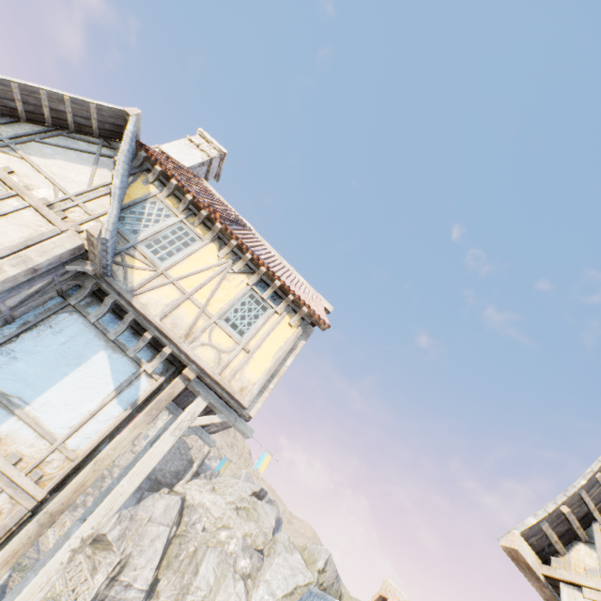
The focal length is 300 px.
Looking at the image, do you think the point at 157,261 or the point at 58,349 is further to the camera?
the point at 157,261

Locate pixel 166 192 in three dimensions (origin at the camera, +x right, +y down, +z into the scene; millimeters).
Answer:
(-3404, -2735, 7645)

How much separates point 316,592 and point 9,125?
1892 cm

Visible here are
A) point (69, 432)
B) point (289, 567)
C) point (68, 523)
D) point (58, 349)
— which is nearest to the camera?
point (69, 432)

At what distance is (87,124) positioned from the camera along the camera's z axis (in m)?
6.95

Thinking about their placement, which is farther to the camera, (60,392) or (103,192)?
(103,192)

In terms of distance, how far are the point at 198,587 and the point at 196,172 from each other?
120ft

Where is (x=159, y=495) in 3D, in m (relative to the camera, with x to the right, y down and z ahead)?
(-16.64, 22.94, 35.38)

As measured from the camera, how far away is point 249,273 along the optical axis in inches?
316

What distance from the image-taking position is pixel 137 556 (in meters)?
30.2

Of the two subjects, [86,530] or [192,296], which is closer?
[86,530]

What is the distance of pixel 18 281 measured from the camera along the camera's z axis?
4969 millimetres

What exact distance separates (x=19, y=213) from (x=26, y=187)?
2.98 ft

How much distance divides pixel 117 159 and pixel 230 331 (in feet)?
14.2

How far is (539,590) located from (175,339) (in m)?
7.58

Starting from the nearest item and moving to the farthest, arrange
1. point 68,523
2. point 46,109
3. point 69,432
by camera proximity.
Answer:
point 69,432
point 46,109
point 68,523

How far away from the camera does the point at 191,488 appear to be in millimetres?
37781

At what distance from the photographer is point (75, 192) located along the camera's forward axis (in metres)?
6.23

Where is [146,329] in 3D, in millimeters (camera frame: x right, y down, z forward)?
(-3299, 612, 6418)

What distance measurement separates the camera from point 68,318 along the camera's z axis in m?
5.94

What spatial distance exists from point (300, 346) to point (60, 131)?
24.6 ft

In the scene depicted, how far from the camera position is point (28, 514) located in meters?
4.55

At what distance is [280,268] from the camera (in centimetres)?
1045
